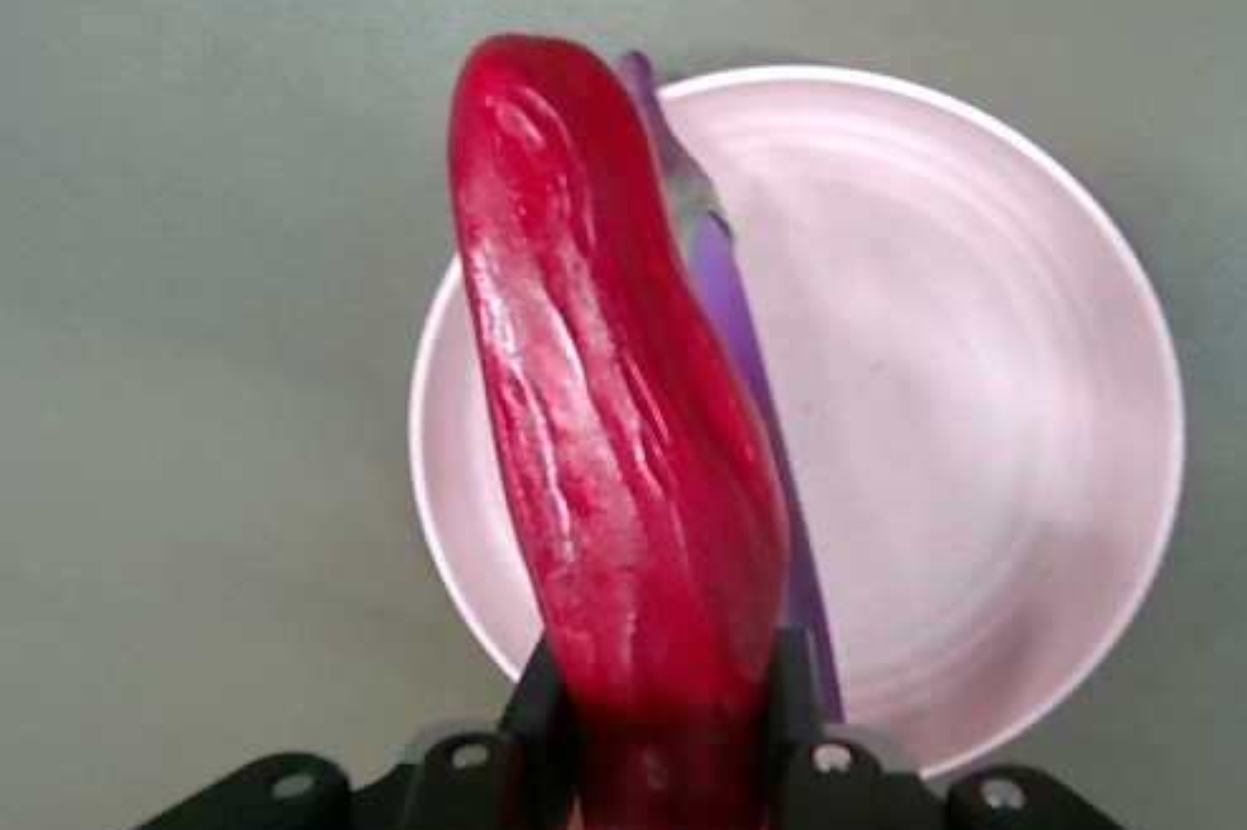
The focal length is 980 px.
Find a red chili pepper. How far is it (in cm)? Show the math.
Position in the image: (641, 484)
Endpoints: (508, 508), (770, 461)
Apparent span = sqrt((770 - 508)**2 + (508 - 461)**2) = 266 px
Real span ~ 3.5 cm
Depth = focal length * real span / apparent span = 980 * 3.5 / 266 = 12.9 cm
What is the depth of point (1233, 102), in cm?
25.0
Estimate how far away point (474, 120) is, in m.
0.118
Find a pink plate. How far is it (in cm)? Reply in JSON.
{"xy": [972, 365], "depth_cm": 26.1}
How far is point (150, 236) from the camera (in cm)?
27.3
